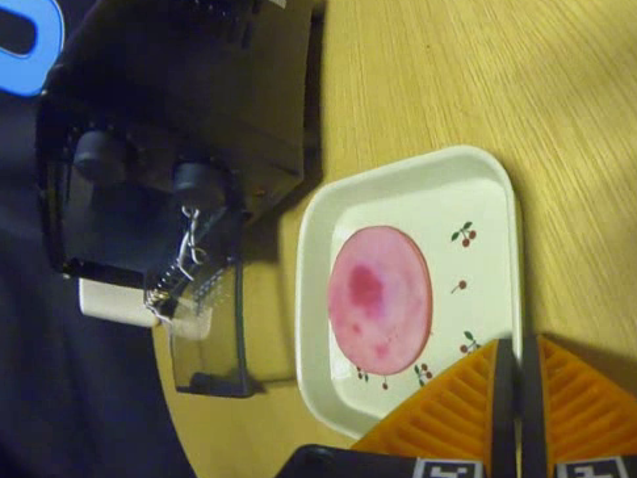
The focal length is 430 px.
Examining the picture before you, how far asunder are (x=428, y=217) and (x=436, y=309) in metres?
0.05

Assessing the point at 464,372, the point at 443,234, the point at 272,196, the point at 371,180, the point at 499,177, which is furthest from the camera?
the point at 272,196

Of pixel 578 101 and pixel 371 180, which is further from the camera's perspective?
pixel 371 180

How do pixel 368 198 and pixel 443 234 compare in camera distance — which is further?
pixel 368 198

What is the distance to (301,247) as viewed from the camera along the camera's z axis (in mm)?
259

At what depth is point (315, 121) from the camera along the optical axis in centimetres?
32.2

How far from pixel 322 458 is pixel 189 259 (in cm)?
25.4

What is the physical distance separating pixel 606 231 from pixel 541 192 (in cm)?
3.4

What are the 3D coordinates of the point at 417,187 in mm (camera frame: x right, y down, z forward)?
(47, -29, 203)

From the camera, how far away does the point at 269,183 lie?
10.89 inches

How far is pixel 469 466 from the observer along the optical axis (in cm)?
7.3

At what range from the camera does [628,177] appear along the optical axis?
11.8cm

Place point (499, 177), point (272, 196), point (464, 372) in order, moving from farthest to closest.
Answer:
point (272, 196) > point (499, 177) > point (464, 372)

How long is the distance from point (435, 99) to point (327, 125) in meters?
0.11

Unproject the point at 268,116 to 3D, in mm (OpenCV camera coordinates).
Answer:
(-36, -86, 268)

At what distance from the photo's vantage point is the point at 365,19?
0.30m

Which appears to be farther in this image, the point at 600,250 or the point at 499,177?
the point at 499,177

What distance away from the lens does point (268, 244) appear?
358 mm

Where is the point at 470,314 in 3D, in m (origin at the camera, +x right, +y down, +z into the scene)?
(0.061, 0.037, 0.171)

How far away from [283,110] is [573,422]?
0.26 m

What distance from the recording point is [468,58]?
19.4 cm

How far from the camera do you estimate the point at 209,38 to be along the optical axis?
10.00 inches

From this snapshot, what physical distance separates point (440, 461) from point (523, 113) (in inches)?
6.21
